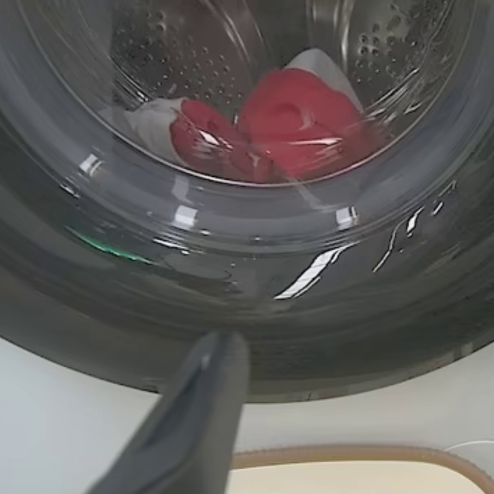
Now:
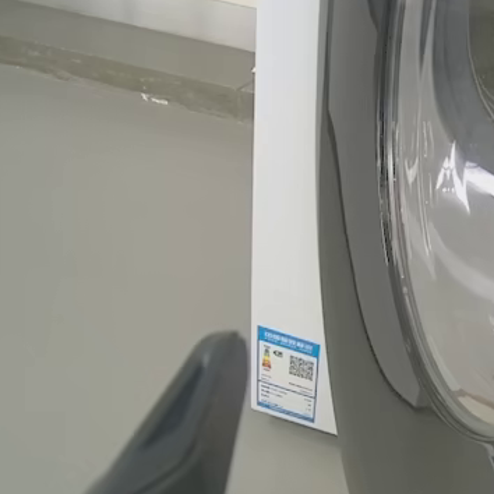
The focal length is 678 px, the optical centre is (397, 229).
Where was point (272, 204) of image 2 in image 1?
out of view
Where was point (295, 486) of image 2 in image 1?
out of view
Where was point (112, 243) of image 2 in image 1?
out of view
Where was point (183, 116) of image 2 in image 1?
out of view
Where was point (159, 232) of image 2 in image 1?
out of view
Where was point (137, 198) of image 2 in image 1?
out of view
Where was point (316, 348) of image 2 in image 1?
out of view
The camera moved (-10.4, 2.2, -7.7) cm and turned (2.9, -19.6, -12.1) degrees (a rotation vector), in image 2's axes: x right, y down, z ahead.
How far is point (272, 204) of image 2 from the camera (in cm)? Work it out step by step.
In image 1: out of view, so can't triangulate
Depth ≈ 56.2 cm
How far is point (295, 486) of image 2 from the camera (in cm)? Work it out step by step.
In image 1: out of view, so can't triangulate
Depth ≈ 64.6 cm
